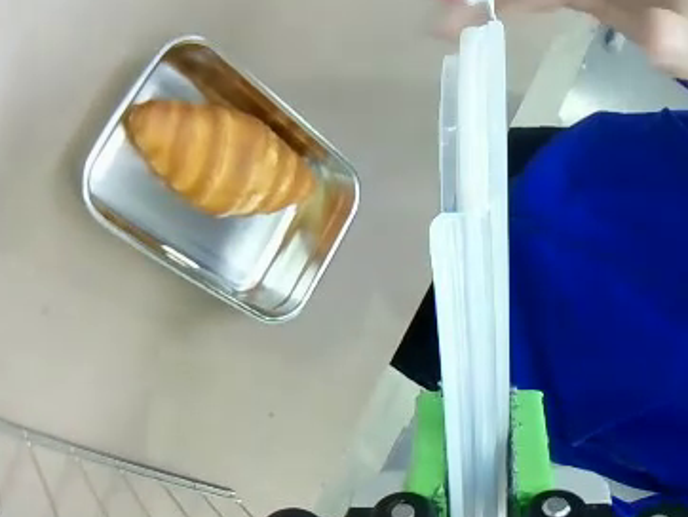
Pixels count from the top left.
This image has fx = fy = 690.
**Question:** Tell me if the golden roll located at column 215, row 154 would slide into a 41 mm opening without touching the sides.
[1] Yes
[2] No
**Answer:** [2] No

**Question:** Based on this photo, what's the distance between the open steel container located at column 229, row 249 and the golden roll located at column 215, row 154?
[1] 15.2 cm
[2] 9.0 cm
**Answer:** [2] 9.0 cm

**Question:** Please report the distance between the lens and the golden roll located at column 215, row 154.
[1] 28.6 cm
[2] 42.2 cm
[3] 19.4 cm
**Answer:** [2] 42.2 cm

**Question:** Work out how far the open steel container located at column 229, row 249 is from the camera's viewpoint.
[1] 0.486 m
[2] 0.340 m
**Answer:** [1] 0.486 m

